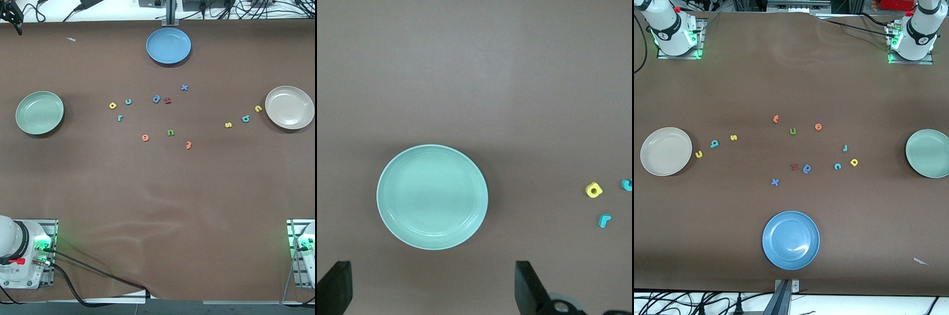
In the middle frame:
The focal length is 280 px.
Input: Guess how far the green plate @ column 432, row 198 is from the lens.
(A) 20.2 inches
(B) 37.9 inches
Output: (A)
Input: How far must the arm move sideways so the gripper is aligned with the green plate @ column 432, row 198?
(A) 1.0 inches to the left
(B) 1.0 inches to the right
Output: (A)
